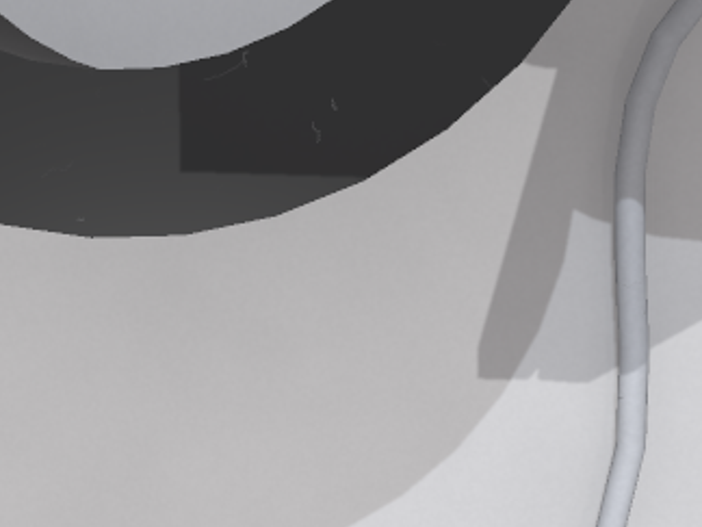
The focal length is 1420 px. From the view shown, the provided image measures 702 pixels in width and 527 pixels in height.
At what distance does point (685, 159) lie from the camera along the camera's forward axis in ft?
0.622

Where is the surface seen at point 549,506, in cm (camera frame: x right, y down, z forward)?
(2.7, 3.3, 19.5)

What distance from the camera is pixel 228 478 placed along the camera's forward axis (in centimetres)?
19.5

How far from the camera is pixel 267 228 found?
0.192m

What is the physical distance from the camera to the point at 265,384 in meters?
0.194

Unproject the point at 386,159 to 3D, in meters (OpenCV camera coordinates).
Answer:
(0.004, -0.010, 0.143)

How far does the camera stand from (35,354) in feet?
0.638

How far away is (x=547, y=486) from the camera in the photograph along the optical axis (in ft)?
0.638

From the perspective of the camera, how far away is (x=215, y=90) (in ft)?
0.467

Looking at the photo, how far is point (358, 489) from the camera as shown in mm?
195

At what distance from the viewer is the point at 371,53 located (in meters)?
0.142
